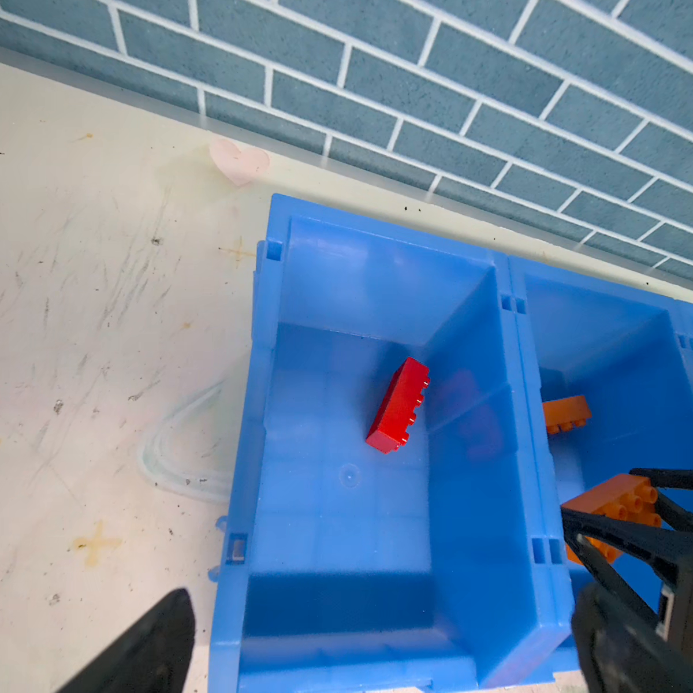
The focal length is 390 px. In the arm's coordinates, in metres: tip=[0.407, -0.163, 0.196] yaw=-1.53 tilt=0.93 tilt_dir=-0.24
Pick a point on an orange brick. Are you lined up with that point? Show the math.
Orange brick: at (622, 499)
Spot straight below the gripper: (287, 569)
Error right in the image ≈ 0.170 m
Error up in the image ≈ 0.034 m
Image right, in the arm's axes = (cos(yaw), sin(yaw)) = (cos(-1.53), sin(-1.53)) = (0.041, -0.999)
Image up, in the arm's axes = (-sin(yaw), cos(yaw)) = (0.999, 0.041)
Move = error right · image right + error up · image up = 0.170 · (0.041, -0.999) + 0.034 · (0.999, 0.041) = (0.041, -0.168) m
Goal = tip + move = (0.407, -0.163) + (0.041, -0.168) = (0.448, -0.331) m
Length of the move = √(0.041² + (-0.168)²) = 0.173 m
Lined up (within 0.02 m)? 0.173 ≥ 0.02, so no
